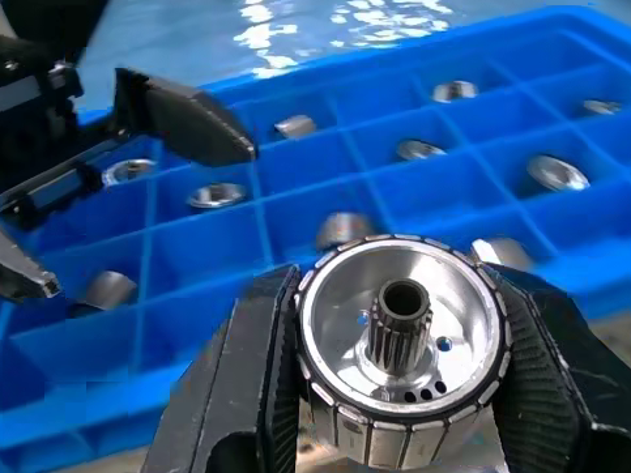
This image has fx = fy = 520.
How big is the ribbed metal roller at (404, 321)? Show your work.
True span ≈ 3.8 cm
Opposite edges: (404, 235), (404, 468)
Span in the image = 468 − 235 = 233 px
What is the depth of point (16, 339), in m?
0.207
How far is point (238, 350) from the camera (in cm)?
7.0
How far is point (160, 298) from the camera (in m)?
0.212
